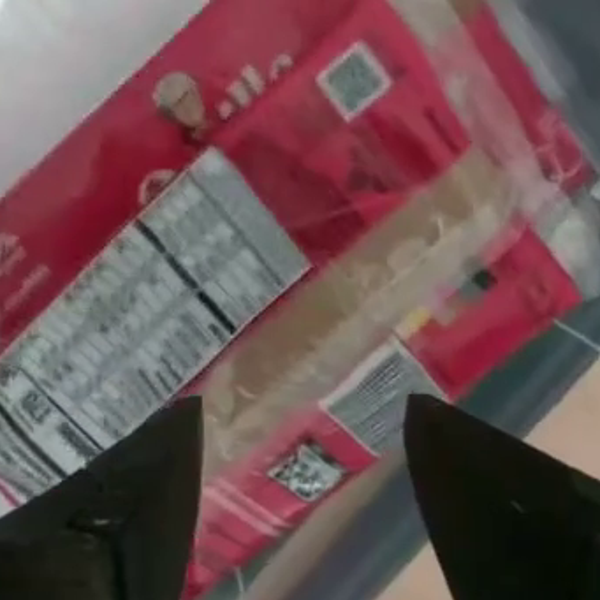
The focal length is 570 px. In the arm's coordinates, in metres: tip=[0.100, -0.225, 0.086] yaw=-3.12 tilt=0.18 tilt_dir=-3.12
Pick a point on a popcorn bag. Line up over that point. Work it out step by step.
Popcorn bag: pixel (292, 240)
Spot straight below the gripper: (234, 288)
Offset right in the image ~ 0.005 m
Offset up in the image ~ 0.027 m
Image right, in the arm's axes = (cos(yaw), sin(yaw)) = (cos(-3.12), sin(-3.12)) = (-1.000, -0.022)
Image up, in the arm's axes = (-sin(yaw), cos(yaw)) = (0.022, -1.000)
Move = offset right * image right + offset up * image up = 0.005 * (-1.000, -0.022) + 0.027 * (0.022, -1.000) = (-0.004, -0.027) m
Target = tip + move = (0.100, -0.225) + (-0.004, -0.027) = (0.096, -0.252) m
Length of the move = sqrt((-0.004)**2 + (-0.027)**2) = 0.027 m
Lined up before moving (within 0.02 m)? 0.027 >= 0.02, so no
